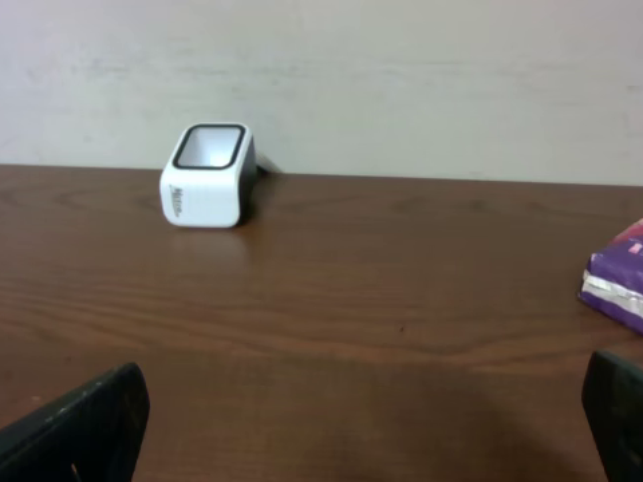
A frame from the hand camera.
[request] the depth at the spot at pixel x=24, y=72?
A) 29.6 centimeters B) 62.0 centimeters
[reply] B) 62.0 centimeters
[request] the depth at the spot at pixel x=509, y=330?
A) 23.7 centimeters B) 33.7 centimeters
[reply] B) 33.7 centimeters
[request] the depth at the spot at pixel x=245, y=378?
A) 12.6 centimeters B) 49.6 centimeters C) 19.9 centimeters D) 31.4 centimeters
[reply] D) 31.4 centimeters
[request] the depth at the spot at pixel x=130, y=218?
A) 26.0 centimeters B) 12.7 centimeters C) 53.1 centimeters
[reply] C) 53.1 centimeters
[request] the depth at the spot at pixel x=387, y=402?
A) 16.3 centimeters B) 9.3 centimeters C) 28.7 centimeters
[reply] C) 28.7 centimeters
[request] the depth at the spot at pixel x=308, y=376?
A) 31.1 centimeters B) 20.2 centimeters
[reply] A) 31.1 centimeters
